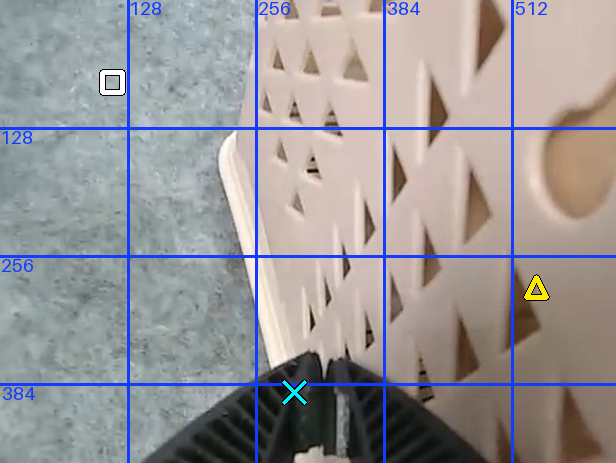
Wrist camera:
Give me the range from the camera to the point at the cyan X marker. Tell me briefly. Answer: Estimated at 12.2 centimetres.
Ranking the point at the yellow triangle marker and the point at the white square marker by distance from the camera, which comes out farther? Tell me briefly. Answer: That would be the point at the white square marker.
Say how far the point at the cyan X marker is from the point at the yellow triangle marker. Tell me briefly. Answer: 5.9 centimetres
